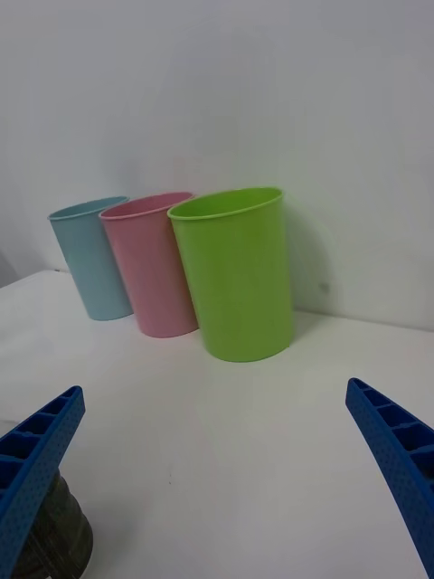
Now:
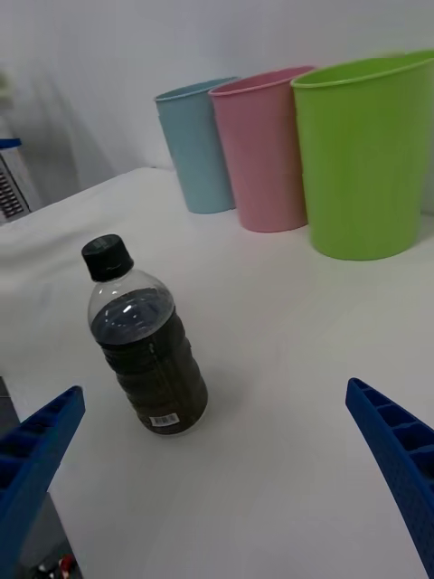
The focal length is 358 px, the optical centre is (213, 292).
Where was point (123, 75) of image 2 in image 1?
[23, 188]
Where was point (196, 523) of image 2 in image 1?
out of view
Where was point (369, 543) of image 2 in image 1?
out of view
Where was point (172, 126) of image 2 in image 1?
[66, 241]
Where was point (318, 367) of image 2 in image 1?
[209, 485]
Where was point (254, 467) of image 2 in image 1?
out of view
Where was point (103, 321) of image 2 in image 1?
out of view
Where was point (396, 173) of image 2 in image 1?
[264, 286]
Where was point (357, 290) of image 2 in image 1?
[245, 394]
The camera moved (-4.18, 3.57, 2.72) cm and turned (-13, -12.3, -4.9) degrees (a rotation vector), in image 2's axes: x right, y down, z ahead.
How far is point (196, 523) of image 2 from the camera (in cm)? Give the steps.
Match in image 1: out of view, so can't triangulate
Depth ≈ 25.7 cm
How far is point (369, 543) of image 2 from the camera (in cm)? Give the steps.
Match in image 1: out of view, so can't triangulate
Depth ≈ 22.6 cm
